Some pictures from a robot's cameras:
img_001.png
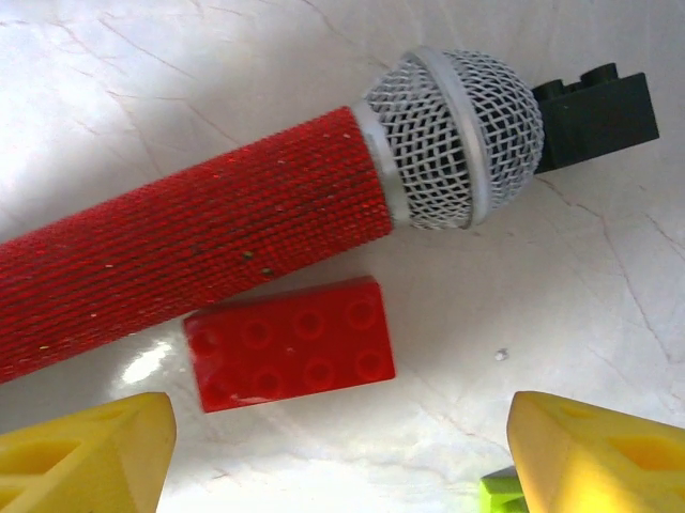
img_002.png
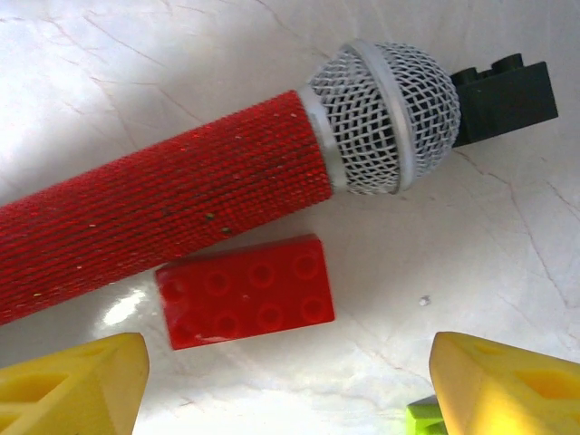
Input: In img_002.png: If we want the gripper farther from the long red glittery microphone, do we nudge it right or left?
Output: Right
